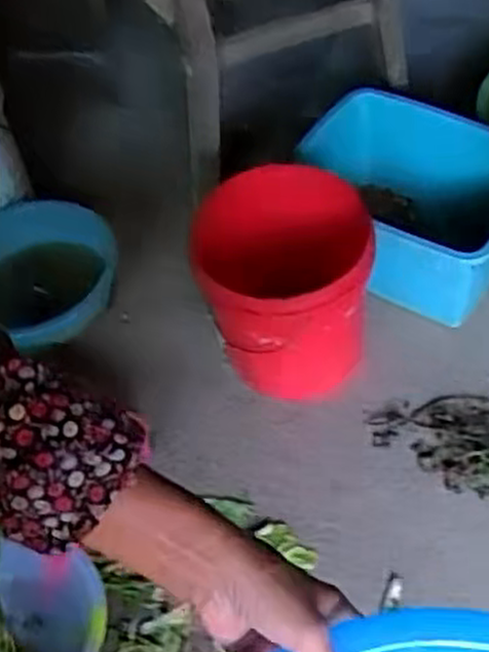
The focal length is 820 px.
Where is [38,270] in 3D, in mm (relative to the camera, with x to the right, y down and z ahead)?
(-424, -112, 1750)

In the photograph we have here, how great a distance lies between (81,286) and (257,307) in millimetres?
579

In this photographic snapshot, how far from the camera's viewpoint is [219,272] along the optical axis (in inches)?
51.35

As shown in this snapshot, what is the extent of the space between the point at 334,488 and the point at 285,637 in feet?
3.231

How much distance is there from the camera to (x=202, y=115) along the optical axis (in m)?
1.564

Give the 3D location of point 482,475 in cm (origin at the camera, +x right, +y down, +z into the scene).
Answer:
(41.0, 25.9, 137.4)

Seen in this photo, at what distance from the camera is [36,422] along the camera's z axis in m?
0.438

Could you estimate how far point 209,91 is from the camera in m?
1.471

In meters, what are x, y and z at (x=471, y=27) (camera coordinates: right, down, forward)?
(0.669, -0.878, 2.415)

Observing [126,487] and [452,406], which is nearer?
[126,487]

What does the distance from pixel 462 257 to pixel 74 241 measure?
0.837 metres

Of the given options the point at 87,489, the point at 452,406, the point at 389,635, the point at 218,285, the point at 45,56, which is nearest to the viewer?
the point at 87,489

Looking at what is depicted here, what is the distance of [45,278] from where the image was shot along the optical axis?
174.4 cm

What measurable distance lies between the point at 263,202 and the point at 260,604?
978 mm

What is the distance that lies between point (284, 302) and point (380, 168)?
554mm

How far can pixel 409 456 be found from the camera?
1.442 m

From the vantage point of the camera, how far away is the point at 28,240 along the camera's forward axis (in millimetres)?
1757

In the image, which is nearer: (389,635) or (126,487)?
(126,487)

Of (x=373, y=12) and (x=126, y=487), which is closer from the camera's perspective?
(x=126, y=487)

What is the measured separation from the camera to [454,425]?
4.811ft

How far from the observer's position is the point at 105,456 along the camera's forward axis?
1.447ft

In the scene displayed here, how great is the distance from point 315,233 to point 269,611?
37.18 inches

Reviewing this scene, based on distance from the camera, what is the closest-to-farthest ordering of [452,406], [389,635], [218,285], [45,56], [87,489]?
[87,489]
[389,635]
[218,285]
[452,406]
[45,56]
